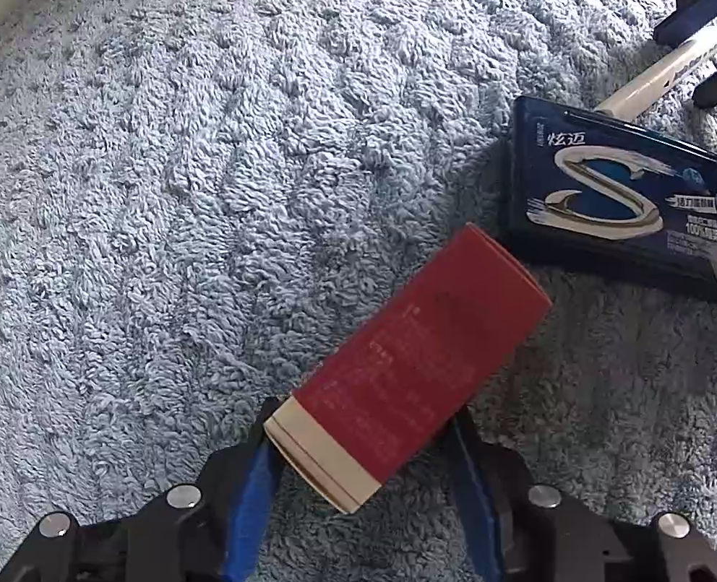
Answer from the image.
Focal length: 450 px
- Estimate the distance between the camera and the red box at [413, 363]. (in cm)
- 9.4 centimetres
- In terms of depth, which comes first from the camera: the blue-grey shaggy rug at [145, 183] or point [488, 332]?
- Point [488, 332]
- How far from point [706, 461] is the red box at [413, 363] in cm?
- 10.9 centimetres
- Estimate the real-world distance between the blue-grey shaggy rug at [145, 183] and point [488, 332]. (in cm)
- 12.9 centimetres
- Camera distance of point [334, 156] in cm?
- 14.3 centimetres
- Depth-wise, point [363, 305] or point [436, 358]: which comes first?
- Point [436, 358]
